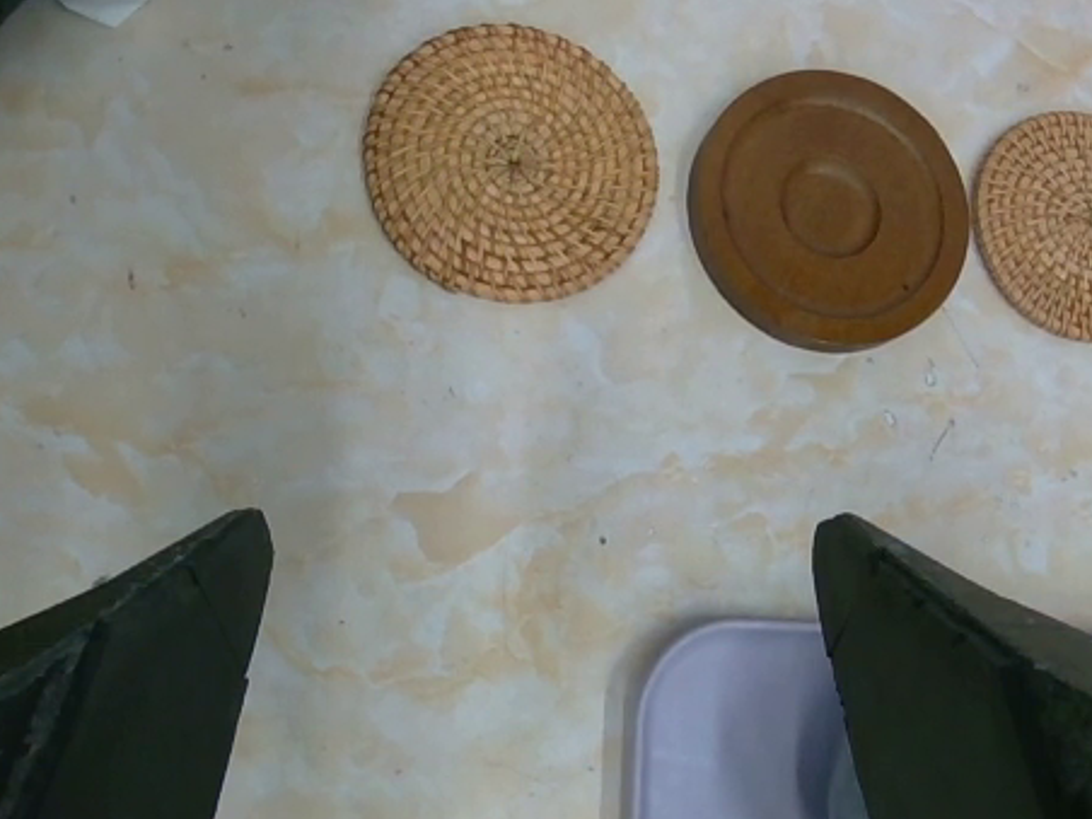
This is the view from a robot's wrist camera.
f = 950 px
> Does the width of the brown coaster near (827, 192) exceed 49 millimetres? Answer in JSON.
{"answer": true}
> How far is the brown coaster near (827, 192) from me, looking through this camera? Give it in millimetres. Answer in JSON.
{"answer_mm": 355}
